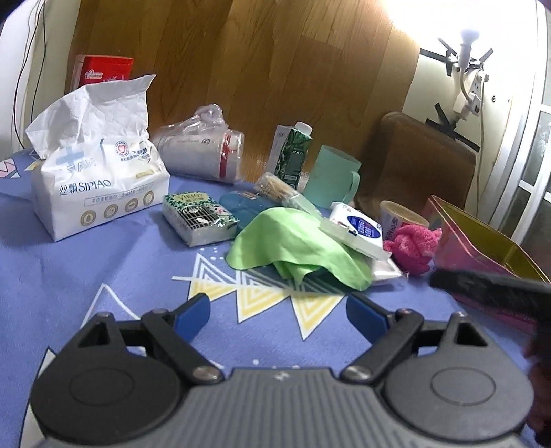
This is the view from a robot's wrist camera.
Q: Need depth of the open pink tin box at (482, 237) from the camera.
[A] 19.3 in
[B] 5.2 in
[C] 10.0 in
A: [A]
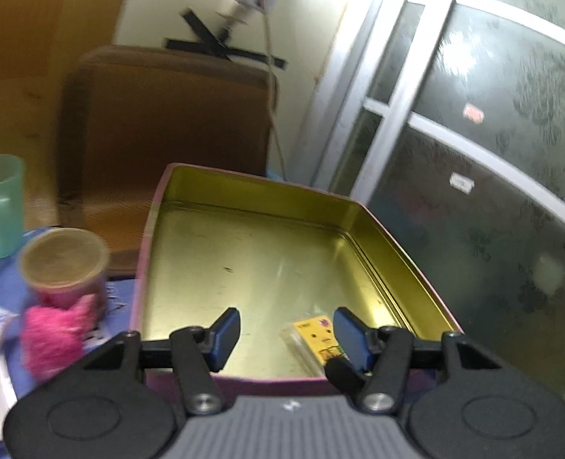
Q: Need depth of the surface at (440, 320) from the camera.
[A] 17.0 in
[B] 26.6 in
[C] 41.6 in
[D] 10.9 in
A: [D]
